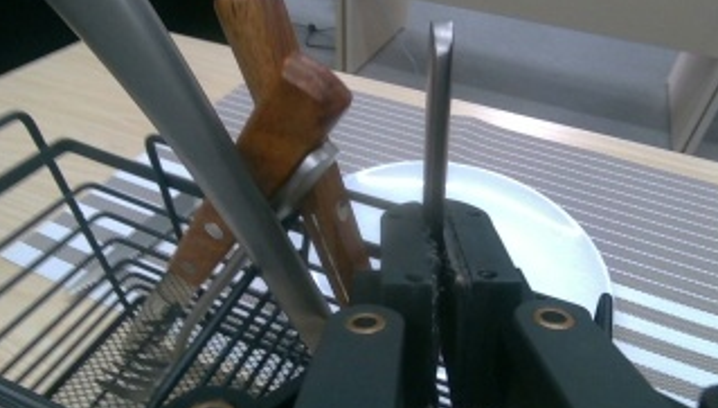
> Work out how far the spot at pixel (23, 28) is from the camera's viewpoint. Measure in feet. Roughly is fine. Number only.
4
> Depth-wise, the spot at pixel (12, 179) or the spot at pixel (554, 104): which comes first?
spot at pixel (12, 179)
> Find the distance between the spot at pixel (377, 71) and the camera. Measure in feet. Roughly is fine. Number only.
6
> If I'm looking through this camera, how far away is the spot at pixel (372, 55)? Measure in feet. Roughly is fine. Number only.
7
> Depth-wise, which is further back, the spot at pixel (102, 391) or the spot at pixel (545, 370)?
spot at pixel (102, 391)
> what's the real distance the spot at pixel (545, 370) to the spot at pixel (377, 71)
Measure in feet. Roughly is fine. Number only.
6
